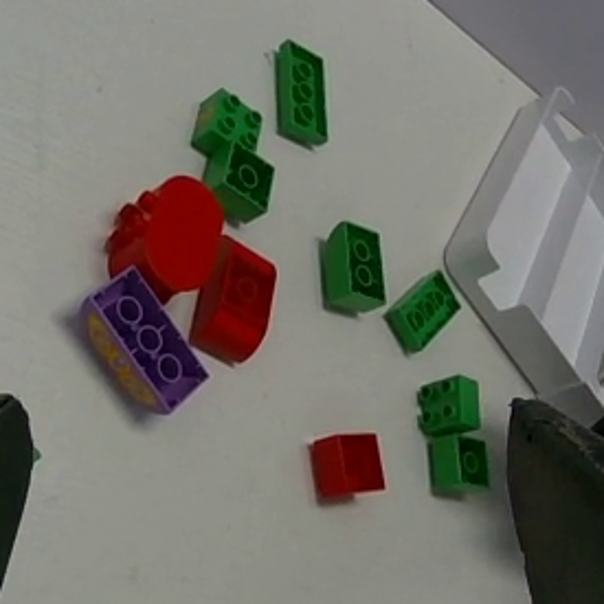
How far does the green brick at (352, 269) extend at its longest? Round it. I make the green brick at (352, 269) about 5 centimetres.
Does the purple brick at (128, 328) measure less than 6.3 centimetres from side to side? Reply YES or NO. YES
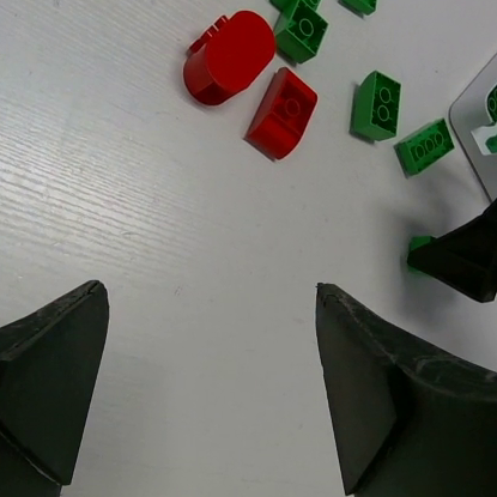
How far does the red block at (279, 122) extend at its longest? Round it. I make the red block at (279, 122) about 6 centimetres.
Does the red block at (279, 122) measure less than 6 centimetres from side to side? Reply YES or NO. YES
